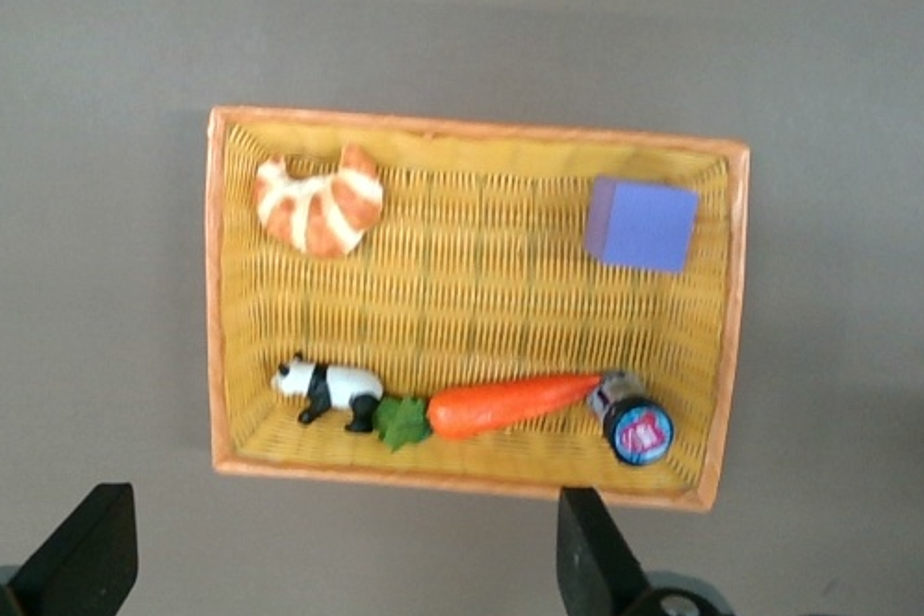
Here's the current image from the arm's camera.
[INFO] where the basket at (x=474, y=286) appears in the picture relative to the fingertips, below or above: above
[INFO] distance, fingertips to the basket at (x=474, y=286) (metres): 0.443
